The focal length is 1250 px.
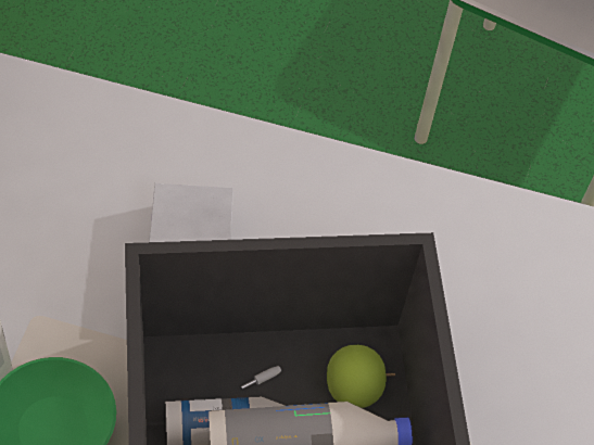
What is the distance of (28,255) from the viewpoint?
4.511ft

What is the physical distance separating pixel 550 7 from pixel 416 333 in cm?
121.9

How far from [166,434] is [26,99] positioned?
46.3cm

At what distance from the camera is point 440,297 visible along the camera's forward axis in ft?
3.895

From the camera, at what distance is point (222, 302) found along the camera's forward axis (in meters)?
1.280

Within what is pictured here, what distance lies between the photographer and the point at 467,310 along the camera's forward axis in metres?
1.379

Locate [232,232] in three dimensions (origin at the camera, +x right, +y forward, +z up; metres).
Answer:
(-0.072, 1.411, -0.012)

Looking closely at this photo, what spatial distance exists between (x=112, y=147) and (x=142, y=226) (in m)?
0.116

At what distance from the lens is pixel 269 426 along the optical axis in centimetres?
117.1

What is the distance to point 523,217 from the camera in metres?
1.453

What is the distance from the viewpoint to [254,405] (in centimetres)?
124.1

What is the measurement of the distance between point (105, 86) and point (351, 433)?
570 millimetres

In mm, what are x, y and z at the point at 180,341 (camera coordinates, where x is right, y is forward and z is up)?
(-123, 1328, -126)

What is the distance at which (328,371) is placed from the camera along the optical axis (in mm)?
1277
